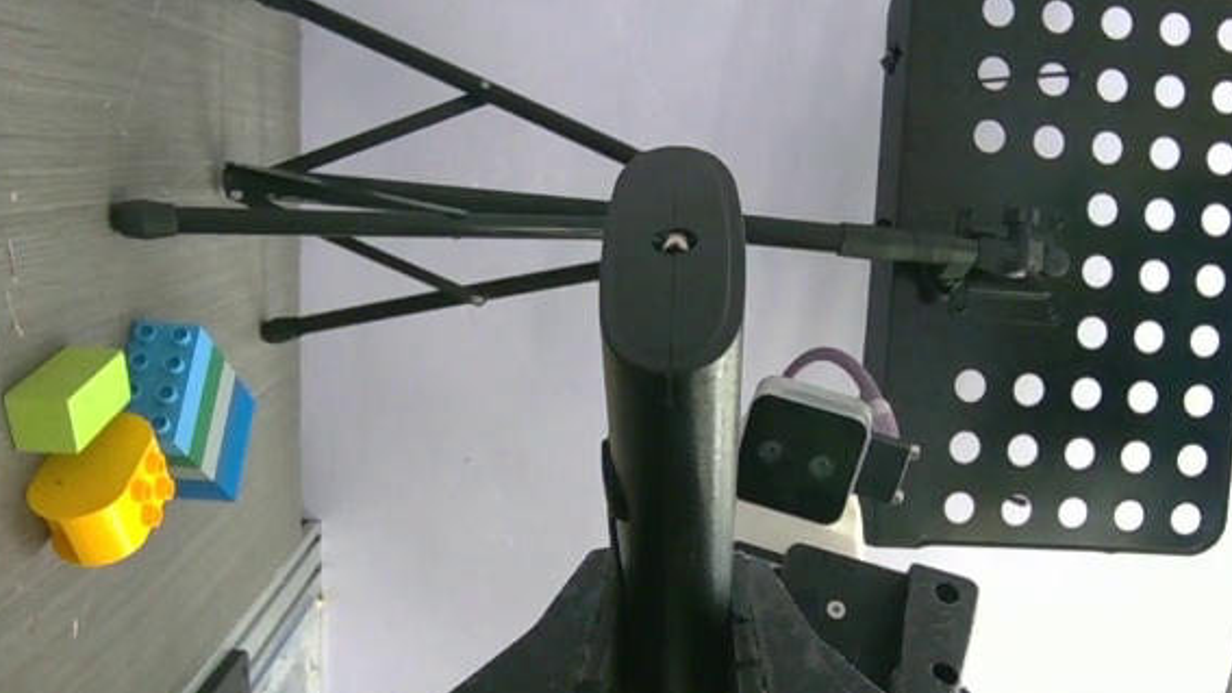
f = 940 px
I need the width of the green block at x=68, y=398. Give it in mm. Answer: Around 35 millimetres across.
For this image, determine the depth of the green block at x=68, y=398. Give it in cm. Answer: Looks like 36.9 centimetres.
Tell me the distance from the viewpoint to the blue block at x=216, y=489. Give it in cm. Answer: Around 51.9 centimetres.
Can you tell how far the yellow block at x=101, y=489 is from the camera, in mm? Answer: The yellow block at x=101, y=489 sits about 388 millimetres away.
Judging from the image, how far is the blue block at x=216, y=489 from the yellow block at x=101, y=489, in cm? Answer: It's about 13.3 centimetres.
